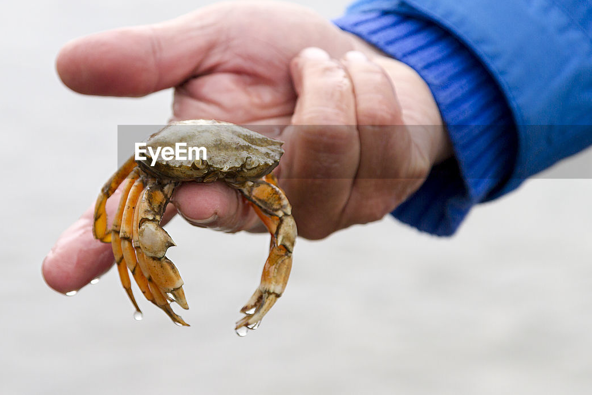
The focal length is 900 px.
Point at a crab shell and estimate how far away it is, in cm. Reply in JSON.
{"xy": [221, 152], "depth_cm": 32.7}
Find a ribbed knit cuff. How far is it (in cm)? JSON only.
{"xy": [457, 111], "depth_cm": 43.5}
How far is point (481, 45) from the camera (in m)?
0.432
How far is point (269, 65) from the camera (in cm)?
42.8
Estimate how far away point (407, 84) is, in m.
0.434
